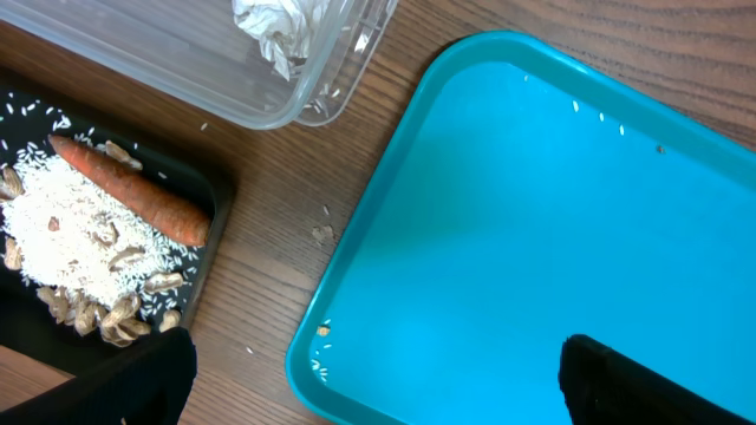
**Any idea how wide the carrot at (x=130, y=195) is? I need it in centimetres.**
My estimate is 2.4 centimetres.

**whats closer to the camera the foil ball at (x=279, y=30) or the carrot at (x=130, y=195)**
The foil ball is closer to the camera.

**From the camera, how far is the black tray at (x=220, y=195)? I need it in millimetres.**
About 260 millimetres from the camera.

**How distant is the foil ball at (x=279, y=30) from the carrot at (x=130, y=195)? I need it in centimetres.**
Just about 15.2 centimetres.

